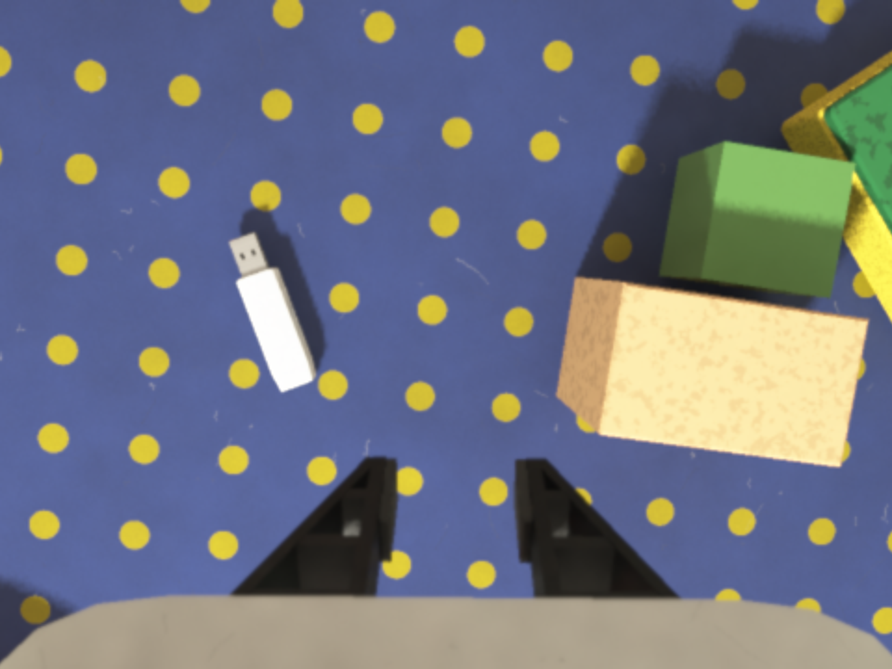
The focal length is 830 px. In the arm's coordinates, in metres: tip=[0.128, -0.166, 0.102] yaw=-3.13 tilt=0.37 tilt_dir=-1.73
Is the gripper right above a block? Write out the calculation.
Block: at (757, 220)
Going straight down, the gripper lands at: (429, 367)
Gap right in the picture ≈ 0.092 m
Gap up in the picture ≈ 0.046 m
Picture right, in the arm's axes = (cos(yaw), sin(yaw)) = (cos(-3.13), sin(-3.13)) = (-1.000, -0.012)
Picture up, in the arm's axes = (-sin(yaw), cos(yaw)) = (0.012, -1.000)
Move = gap right × picture right + gap up × picture up = 0.092 × (-1.000, -0.012) + 0.046 × (0.012, -1.000) = (-0.091, -0.047) m
Goal = tip + move = (0.128, -0.166) + (-0.091, -0.047) = (0.037, -0.213) m
Length of the move = √((-0.091)² + (-0.047)²) = 0.102 m
Lined up (within 0.02 m)? 0.102 ≥ 0.02, so no
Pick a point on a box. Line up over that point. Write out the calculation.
Box: at (710, 370)
Going straight down, the gripper lands at: (429, 367)
Gap right in the picture ≈ 0.070 m
Gap up in the picture ≈ 0.007 m
Picture right, in the arm's axes = (cos(yaw), sin(yaw)) = (cos(-3.13), sin(-3.13)) = (-1.000, -0.012)
Picture up, in the arm's axes = (-sin(yaw), cos(yaw)) = (0.012, -1.000)
Move = gap right × picture right + gap up × picture up = 0.070 × (-1.000, -0.012) + 0.007 × (0.012, -1.000) = (-0.070, -0.008) m
Goal = tip + move = (0.128, -0.166) + (-0.070, -0.008) = (0.058, -0.174) m
Length of the move = √((-0.070)² + (-0.008)²) = 0.070 m
Lined up before the move (within 0.02 m)? 0.070 ≥ 0.02, so no
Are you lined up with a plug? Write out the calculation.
Plug: at (272, 314)
Going straight down, the gripper lands at: (429, 367)
Gap right in the picture ≈ -0.048 m
Gap up in the picture ≈ 0.018 m
Picture right, in the arm's axes = (cos(yaw), sin(yaw)) = (cos(-3.13), sin(-3.13)) = (-1.000, -0.012)
Picture up, in the arm's axes = (-sin(yaw), cos(yaw)) = (0.012, -1.000)
Move = gap right × picture right + gap up × picture up = -0.048 × (-1.000, -0.012) + 0.018 × (0.012, -1.000) = (0.048, -0.017) m
Goal = tip + move = (0.128, -0.166) + (0.048, -0.017) = (0.176, -0.183) m
Length of the move = √(0.048² + (-0.017)²) = 0.051 m
Lined up (within 0.02 m)? 0.051 ≥ 0.02, so no
